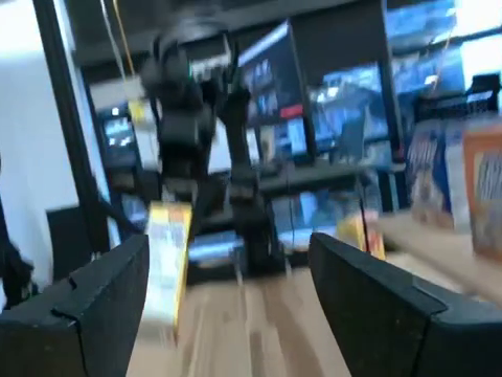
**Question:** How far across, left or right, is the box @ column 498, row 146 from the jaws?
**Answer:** Taken left-right from the claw, the box @ column 498, row 146 is located 0.232 metres to the right.

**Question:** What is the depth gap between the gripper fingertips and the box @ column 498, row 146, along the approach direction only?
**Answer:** The remaining forward travel before the fingers are even with the box @ column 498, row 146 is 0.174 metres.

